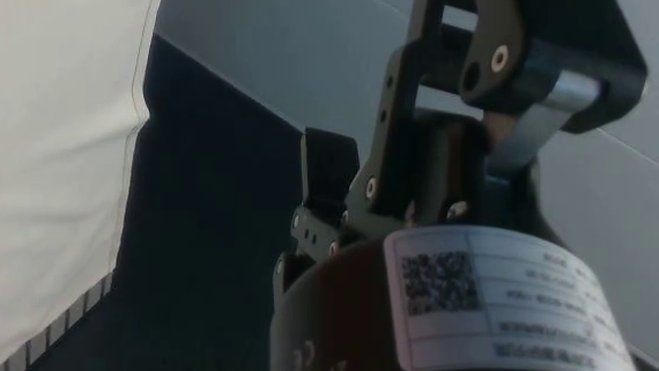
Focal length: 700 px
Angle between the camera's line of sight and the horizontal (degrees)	8
